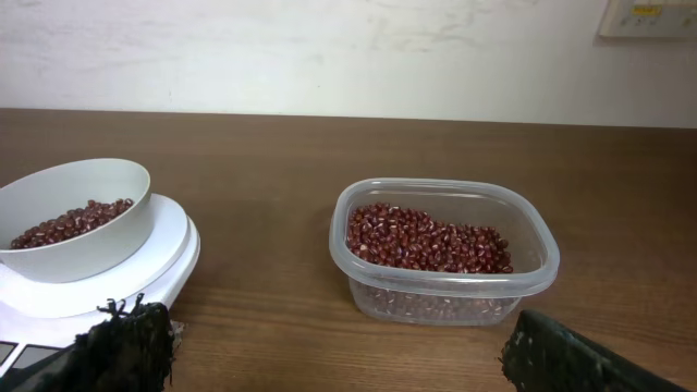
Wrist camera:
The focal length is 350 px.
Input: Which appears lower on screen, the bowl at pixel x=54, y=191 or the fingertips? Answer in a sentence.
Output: In the photo, the fingertips appear lower than the bowl at pixel x=54, y=191.
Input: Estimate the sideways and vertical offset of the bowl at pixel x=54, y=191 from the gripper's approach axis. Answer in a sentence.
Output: You'd move 25.7 cm left and 5.3 cm down.
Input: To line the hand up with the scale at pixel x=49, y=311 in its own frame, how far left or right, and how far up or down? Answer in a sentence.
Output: Shift 21.3 cm left and 10.9 cm down.
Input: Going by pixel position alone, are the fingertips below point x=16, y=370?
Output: No.
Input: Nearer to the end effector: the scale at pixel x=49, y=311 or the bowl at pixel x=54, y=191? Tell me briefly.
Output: closer: the scale
